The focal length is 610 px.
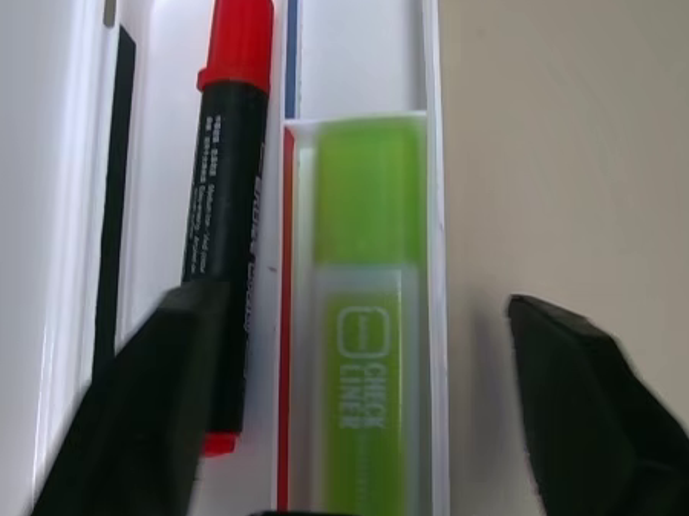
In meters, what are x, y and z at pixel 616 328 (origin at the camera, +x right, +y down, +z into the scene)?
(0.065, 0.017, 0.145)

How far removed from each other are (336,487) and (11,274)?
3.55 inches

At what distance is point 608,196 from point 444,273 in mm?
45

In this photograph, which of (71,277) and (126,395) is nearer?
(126,395)

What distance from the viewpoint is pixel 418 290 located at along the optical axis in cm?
14.4

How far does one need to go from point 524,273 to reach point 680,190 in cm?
4.2

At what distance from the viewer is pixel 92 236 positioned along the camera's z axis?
0.156 metres

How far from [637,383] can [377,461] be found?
65 mm

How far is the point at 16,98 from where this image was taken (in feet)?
0.473

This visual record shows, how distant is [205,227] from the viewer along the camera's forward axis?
0.148 meters

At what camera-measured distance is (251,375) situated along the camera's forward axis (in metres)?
0.149

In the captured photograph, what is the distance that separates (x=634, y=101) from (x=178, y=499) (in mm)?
141

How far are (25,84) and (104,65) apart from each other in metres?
0.025

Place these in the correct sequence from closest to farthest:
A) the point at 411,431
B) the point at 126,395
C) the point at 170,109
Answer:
the point at 126,395 → the point at 411,431 → the point at 170,109

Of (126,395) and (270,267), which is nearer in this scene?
(126,395)

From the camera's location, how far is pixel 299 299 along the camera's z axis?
14.8 cm

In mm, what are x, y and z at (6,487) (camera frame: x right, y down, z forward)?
(-76, 52, 131)

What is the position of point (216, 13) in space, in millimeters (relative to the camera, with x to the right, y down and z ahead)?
(-35, -66, 165)

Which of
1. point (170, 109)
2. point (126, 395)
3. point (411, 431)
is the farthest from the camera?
point (170, 109)

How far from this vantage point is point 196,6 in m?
0.174

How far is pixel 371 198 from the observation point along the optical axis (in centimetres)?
14.8

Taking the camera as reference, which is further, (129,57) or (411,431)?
(129,57)

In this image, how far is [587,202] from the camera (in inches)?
6.00
